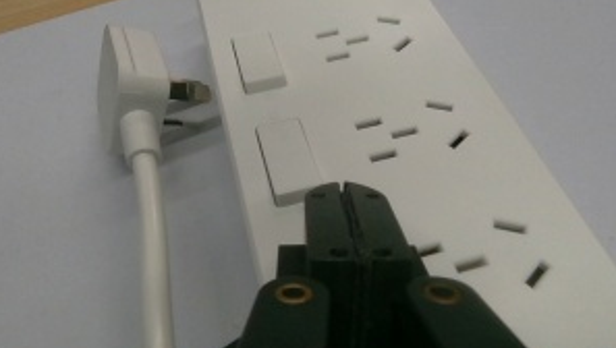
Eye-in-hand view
From the viewpoint of this photo, point [71, 241] is 14.6 centimetres away.
Relative to the camera, point [152, 249] sits at a depth of 11.4 centimetres.
Looking through the camera, point [256, 59] is about 15.5 centimetres away.
The white power strip at [434, 143] lies at roughly 13.4 centimetres from the camera.
The z-distance from the camera to point [135, 146] is 13.5 centimetres.
From the viewpoint of this photo, point [322, 264] is 7.5 centimetres away.
The z-distance from the camera to point [135, 59] is 14.4 centimetres.
The camera is separated from point [129, 193] by 15.7 centimetres.
